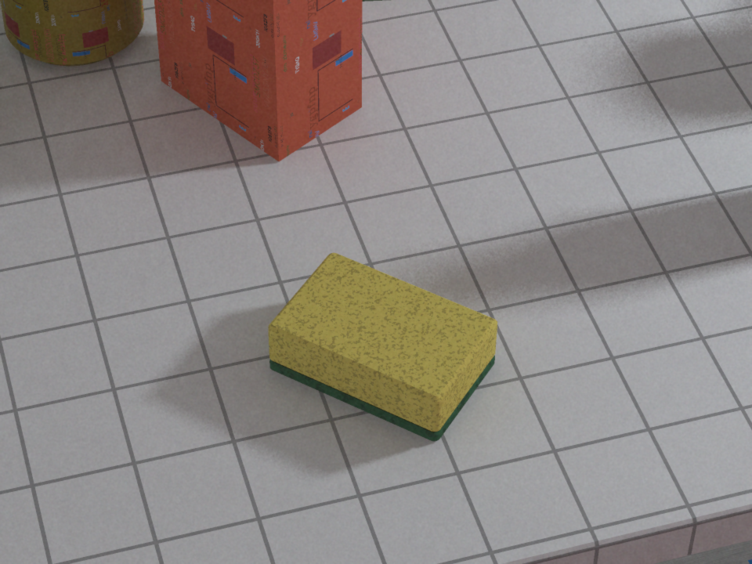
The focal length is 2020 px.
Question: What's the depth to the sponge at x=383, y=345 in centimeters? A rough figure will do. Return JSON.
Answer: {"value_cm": 95}

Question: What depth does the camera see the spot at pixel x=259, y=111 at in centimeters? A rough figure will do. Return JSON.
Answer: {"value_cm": 107}

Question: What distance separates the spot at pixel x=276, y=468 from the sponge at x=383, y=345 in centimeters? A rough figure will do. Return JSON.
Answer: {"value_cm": 8}

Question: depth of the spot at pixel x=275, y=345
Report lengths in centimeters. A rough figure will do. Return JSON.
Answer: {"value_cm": 96}

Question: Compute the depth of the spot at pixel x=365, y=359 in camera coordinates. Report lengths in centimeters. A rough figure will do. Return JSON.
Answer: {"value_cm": 94}

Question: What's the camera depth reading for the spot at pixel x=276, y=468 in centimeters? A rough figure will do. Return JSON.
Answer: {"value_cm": 94}

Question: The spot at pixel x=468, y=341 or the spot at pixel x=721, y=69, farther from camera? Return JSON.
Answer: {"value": "spot at pixel x=721, y=69"}

